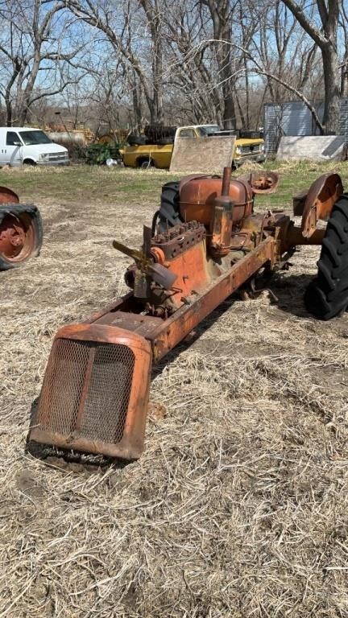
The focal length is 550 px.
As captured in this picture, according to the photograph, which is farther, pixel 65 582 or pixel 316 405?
pixel 316 405

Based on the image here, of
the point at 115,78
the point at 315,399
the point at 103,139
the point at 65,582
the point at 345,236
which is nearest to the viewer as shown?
the point at 65,582

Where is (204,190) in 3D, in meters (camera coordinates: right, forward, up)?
(0.24, 4.39, 0.95)

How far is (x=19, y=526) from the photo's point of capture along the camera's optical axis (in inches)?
97.3

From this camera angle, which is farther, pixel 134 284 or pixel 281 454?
pixel 134 284

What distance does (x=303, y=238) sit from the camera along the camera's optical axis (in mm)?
5020

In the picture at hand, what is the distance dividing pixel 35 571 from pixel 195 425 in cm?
122

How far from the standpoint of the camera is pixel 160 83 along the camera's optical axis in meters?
21.1

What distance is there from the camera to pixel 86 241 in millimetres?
8234

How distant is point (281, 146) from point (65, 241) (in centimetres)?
1223

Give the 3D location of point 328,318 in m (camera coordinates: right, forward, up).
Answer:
(1.29, 4.59, -0.08)

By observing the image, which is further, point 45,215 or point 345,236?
point 45,215

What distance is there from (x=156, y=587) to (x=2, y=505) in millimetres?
884

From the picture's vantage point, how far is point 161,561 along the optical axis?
2279mm

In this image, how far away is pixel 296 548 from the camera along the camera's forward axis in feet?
7.59

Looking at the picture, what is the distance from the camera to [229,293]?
156 inches

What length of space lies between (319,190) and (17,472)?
3234mm

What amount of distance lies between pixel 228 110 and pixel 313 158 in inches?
411

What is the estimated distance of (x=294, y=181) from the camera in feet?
44.1

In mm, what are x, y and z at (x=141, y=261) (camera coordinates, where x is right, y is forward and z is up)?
(-191, 3217, 277)

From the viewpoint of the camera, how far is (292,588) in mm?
2139

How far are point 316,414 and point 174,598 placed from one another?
150cm

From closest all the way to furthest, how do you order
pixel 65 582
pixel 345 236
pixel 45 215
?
pixel 65 582 → pixel 345 236 → pixel 45 215
